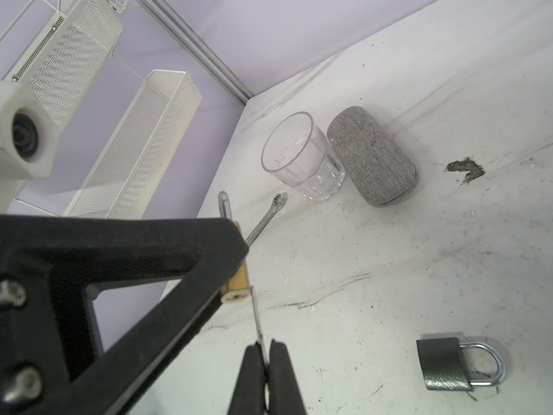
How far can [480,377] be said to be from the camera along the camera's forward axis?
18.9 cm

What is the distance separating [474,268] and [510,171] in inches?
3.38

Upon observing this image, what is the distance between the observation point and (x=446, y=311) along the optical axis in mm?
220

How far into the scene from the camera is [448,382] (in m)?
0.191

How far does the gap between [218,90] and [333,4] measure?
35.7cm

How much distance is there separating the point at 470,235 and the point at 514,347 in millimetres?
81

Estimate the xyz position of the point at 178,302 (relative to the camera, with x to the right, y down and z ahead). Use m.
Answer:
(-0.029, 0.027, 0.077)

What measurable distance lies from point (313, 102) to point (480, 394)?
436 millimetres

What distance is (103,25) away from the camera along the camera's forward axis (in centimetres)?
41.1

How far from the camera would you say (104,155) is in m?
0.513

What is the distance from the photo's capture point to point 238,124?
2.290 feet

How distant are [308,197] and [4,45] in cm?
56.2

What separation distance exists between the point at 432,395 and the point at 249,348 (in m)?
0.192

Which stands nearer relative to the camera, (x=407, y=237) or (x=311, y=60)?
(x=407, y=237)

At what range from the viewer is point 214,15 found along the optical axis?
0.579 metres

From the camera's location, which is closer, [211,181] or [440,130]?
[440,130]

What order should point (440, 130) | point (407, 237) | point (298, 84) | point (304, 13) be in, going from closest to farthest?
point (407, 237), point (440, 130), point (304, 13), point (298, 84)

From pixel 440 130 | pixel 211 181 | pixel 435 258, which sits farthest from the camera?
pixel 211 181

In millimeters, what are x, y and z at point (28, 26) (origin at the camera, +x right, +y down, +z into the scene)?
(-438, -298, 438)

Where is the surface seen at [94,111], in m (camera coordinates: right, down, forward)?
(-0.368, -0.181, 0.510)

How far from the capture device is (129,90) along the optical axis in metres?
0.554

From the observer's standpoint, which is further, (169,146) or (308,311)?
(169,146)

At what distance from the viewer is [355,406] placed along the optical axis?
0.231m
